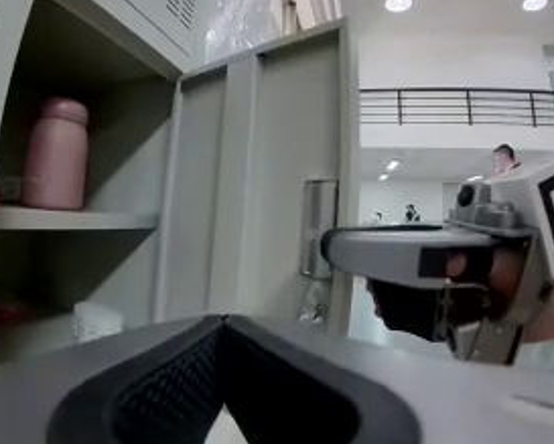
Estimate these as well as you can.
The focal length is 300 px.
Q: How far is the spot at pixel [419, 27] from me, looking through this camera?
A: The depth of the spot at pixel [419, 27] is 216.2 in.
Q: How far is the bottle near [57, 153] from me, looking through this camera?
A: The depth of the bottle near [57, 153] is 11.5 in.
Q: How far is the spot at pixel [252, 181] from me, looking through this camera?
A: The depth of the spot at pixel [252, 181] is 14.0 in.
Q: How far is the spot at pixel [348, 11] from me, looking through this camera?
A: The depth of the spot at pixel [348, 11] is 215.2 in.
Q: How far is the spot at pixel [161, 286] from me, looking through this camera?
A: The depth of the spot at pixel [161, 286] is 15.8 in.
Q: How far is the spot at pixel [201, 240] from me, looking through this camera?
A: The depth of the spot at pixel [201, 240] is 15.5 in.
